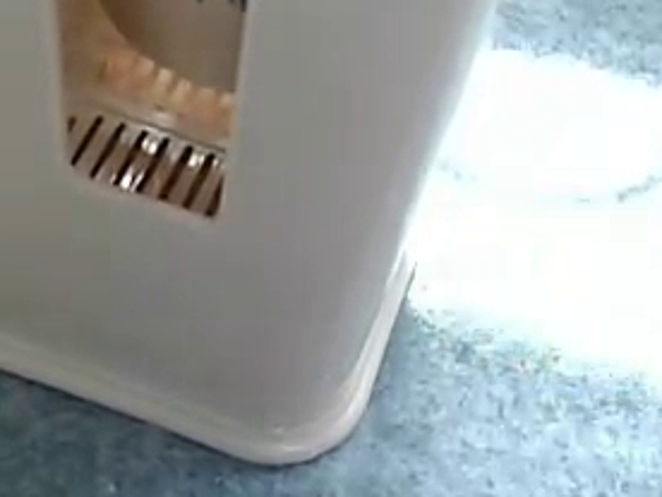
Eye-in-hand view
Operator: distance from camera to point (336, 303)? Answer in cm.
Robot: 15.5 cm
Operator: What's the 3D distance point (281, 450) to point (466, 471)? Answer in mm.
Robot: 34 mm
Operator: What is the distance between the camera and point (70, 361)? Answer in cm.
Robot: 18.2 cm
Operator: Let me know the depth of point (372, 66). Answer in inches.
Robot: 4.6 in
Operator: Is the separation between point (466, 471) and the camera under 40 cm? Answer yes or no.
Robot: Yes
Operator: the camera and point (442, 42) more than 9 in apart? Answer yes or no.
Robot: No
